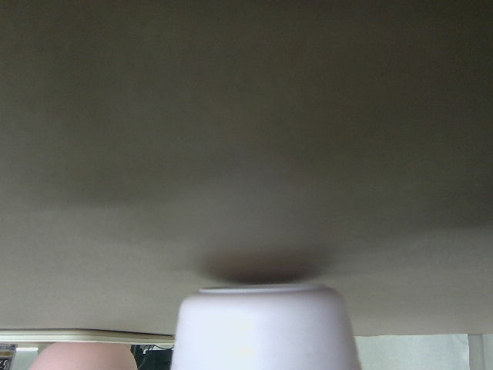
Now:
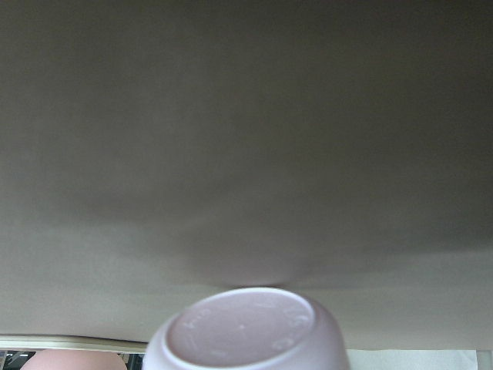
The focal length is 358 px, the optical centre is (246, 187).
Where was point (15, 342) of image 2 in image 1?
[29, 337]
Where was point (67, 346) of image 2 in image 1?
[80, 339]
